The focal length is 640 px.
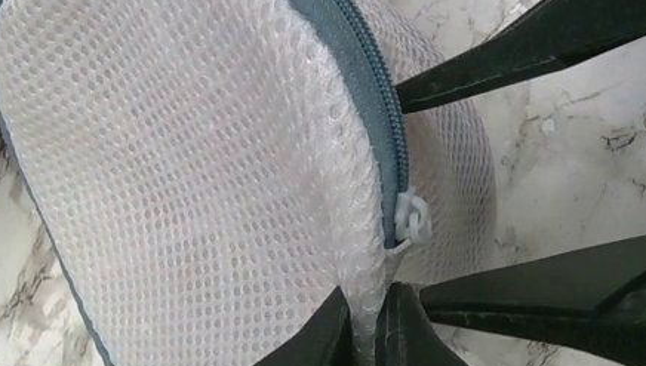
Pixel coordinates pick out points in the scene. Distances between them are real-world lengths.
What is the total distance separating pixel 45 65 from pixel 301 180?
0.09 metres

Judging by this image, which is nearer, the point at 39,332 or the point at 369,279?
the point at 369,279

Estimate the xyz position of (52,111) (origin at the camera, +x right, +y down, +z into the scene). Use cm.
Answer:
(-7.4, -1.9, 18.9)

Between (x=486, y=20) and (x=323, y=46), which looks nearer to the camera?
(x=323, y=46)

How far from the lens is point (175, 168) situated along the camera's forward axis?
173mm

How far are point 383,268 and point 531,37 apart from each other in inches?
1.93

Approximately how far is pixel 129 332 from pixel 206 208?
5.9cm

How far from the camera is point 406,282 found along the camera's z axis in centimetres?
14.4

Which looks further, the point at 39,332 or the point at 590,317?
the point at 39,332

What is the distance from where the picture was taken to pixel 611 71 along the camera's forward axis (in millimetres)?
250

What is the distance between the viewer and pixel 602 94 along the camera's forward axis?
25.1 centimetres

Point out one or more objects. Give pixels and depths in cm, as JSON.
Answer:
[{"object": "laundry bag", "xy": [197, 134], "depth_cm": 16.0}]

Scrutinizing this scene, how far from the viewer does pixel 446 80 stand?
12.1 cm

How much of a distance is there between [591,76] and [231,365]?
180 mm

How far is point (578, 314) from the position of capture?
0.11m

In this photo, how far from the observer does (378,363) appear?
9.3 centimetres

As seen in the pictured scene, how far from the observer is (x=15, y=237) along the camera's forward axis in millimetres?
317

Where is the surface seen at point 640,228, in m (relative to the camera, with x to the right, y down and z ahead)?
(0.127, 0.018, 0.243)
